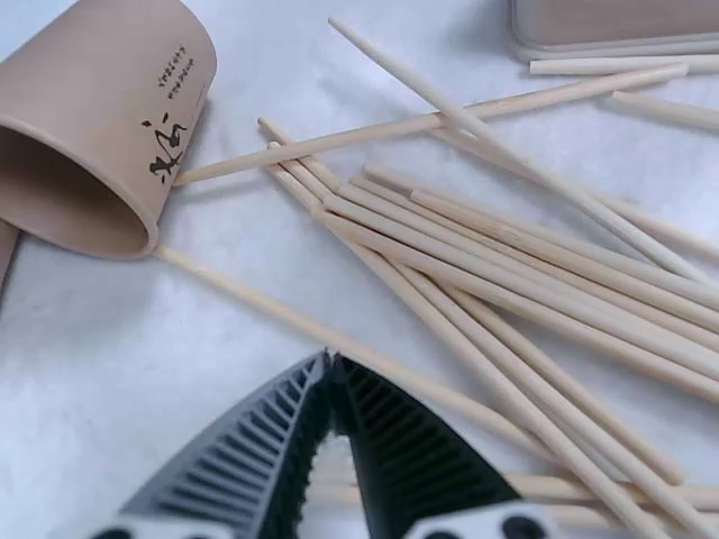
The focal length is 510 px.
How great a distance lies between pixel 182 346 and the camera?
18.1 centimetres

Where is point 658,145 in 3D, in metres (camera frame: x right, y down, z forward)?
(0.101, -0.043, 0.173)

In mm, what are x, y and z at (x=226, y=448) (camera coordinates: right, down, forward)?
(-24, 32, 93)

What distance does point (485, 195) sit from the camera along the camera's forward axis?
18.0cm

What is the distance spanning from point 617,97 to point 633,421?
0.11 m

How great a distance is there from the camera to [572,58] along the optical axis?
0.19 meters

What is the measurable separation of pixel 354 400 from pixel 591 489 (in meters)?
0.08

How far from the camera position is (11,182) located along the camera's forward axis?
186 millimetres

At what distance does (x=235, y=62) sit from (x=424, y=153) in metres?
0.10

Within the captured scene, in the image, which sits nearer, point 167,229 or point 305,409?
point 305,409

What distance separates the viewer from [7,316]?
20.2 cm

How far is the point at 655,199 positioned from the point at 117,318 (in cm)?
19.3

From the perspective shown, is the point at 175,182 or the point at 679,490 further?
the point at 175,182

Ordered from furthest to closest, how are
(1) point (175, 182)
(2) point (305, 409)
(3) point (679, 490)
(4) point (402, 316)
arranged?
(1) point (175, 182) → (4) point (402, 316) → (3) point (679, 490) → (2) point (305, 409)

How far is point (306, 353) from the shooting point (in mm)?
170

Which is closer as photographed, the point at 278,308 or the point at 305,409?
the point at 305,409

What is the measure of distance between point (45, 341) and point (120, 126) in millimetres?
94

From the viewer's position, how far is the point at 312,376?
120 millimetres

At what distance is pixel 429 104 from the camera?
20.0cm

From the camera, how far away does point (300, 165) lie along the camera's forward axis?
0.20 m

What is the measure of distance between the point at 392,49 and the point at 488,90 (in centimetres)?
4.7

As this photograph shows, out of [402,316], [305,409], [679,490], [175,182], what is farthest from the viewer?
[175,182]

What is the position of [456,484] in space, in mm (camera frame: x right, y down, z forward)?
(16, 35, 84)
